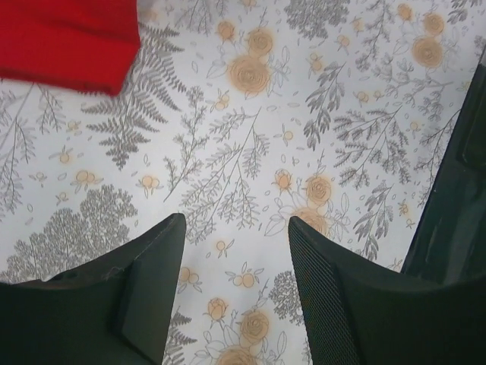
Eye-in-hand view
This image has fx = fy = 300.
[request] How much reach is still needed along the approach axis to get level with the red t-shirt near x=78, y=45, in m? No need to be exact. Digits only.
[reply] 0.21
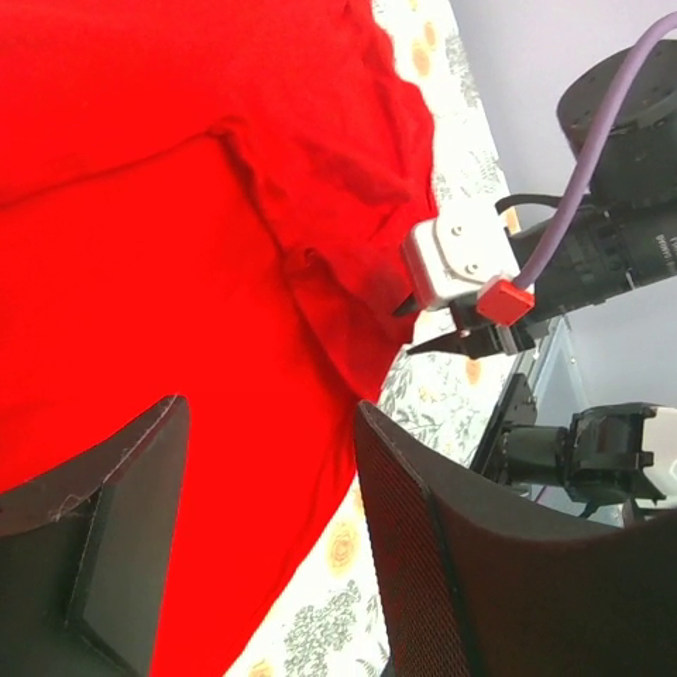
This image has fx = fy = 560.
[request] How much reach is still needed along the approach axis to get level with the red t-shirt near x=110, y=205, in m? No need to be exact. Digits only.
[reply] 0.14
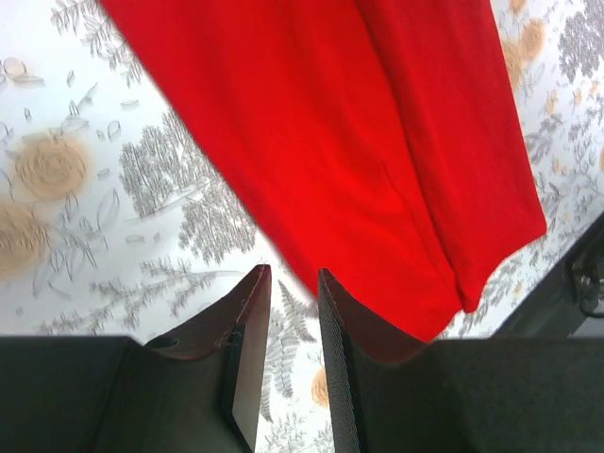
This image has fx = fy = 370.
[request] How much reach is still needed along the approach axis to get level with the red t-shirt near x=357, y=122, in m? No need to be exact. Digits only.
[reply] 0.13
